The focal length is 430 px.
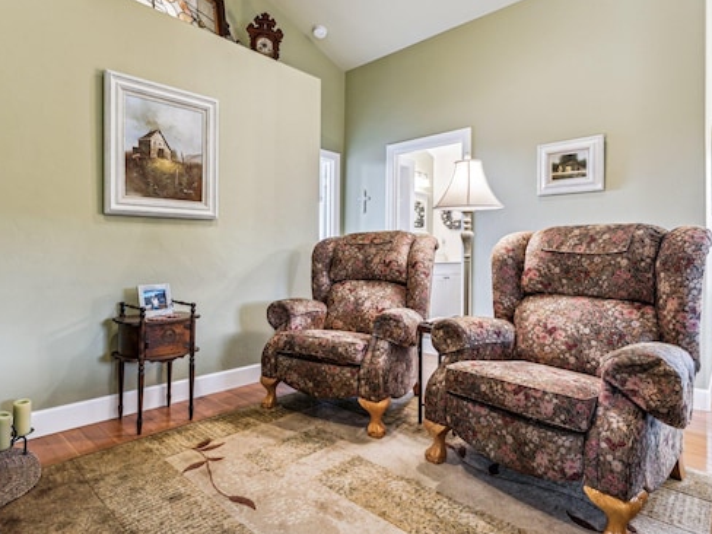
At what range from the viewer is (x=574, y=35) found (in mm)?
3276

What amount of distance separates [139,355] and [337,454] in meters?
1.20

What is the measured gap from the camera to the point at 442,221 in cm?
512

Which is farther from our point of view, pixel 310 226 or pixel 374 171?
pixel 374 171

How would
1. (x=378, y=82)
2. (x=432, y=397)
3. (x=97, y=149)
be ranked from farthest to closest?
(x=378, y=82) → (x=97, y=149) → (x=432, y=397)

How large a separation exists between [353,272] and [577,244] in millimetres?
1410

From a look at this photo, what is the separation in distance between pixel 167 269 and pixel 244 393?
40.6 inches

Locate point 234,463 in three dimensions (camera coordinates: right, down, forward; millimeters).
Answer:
(-571, 912, 1992)

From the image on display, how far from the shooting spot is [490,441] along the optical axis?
177cm

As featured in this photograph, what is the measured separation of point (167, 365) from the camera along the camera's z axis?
108 inches

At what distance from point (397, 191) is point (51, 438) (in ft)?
11.5

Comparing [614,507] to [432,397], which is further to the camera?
[432,397]

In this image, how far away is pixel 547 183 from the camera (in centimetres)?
339

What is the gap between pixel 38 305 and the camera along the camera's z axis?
2.26 meters

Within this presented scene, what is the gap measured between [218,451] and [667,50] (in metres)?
3.63

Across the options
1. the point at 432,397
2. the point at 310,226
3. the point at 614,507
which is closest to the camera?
the point at 614,507

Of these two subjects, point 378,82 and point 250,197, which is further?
point 378,82

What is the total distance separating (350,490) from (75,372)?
1.75 m

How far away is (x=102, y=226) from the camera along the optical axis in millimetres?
2500

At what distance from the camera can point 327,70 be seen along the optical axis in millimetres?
4651

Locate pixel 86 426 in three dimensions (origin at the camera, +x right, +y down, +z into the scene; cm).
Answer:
(-154, 91, 240)

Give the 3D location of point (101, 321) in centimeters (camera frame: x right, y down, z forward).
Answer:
(-153, 33, 250)

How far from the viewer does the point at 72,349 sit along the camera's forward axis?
7.86 ft
